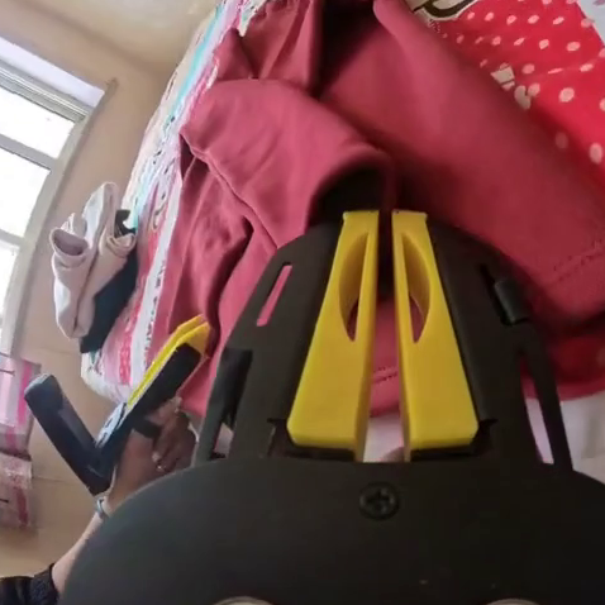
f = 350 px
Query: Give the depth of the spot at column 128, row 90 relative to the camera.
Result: approx. 173.0 centimetres
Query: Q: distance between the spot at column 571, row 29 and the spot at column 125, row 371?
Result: approx. 75.7 centimetres
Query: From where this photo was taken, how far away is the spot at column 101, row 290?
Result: approx. 75.6 centimetres
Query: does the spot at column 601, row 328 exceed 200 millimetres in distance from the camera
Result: no
